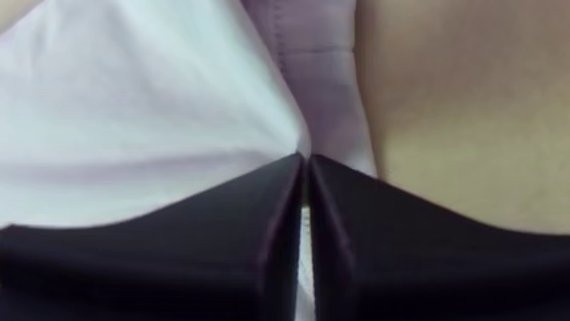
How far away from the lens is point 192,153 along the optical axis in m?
0.134

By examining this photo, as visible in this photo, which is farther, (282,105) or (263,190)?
(282,105)

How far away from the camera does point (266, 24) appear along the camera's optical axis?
0.117m

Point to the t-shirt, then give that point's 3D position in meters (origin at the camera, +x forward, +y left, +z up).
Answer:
(73,90), at (0.144, 0.073, 0.021)

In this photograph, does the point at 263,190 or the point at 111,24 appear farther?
the point at 111,24

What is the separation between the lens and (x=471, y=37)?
11.1 centimetres

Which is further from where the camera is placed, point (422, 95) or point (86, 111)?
point (86, 111)

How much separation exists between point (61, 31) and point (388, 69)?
0.368 ft

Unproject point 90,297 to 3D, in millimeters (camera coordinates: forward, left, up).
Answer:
(43, 20, -15)

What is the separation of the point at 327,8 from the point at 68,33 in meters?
0.092

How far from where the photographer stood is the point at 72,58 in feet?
0.468

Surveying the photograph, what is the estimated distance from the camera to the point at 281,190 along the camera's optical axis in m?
0.080

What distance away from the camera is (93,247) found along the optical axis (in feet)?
0.145

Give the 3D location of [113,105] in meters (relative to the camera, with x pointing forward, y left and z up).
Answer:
(0.140, 0.056, 0.016)

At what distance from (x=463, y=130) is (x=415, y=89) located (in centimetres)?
1.7

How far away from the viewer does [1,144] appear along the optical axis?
0.163 metres

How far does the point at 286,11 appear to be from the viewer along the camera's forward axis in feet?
0.379

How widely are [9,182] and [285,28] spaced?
0.133 metres
